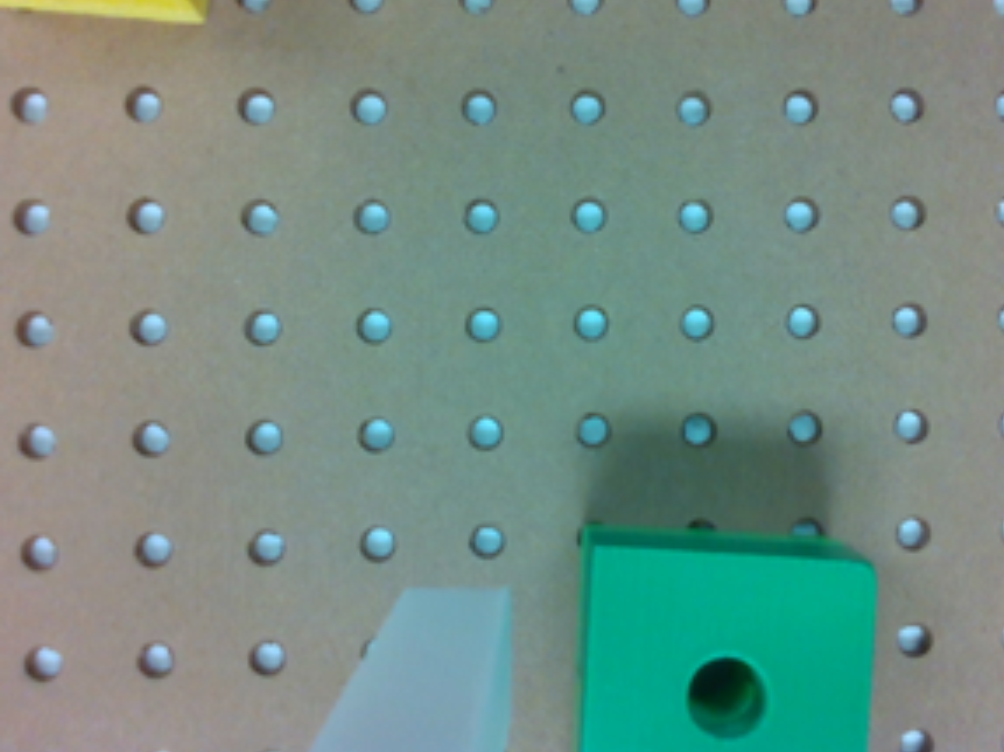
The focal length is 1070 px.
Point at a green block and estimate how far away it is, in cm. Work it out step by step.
Position in the image: (729, 645)
Opposite edges: (580, 643), (871, 653)
Size in pixels = √((871 - 580)² + (653 - 643)²) = 291 px
True size ≈ 5.8 cm
Distance = focal length · true size / size in pixels = 1070 · 5.8 / 291 = 21.3 cm
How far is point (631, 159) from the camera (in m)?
0.246
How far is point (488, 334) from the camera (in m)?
0.245
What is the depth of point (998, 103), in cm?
25.3
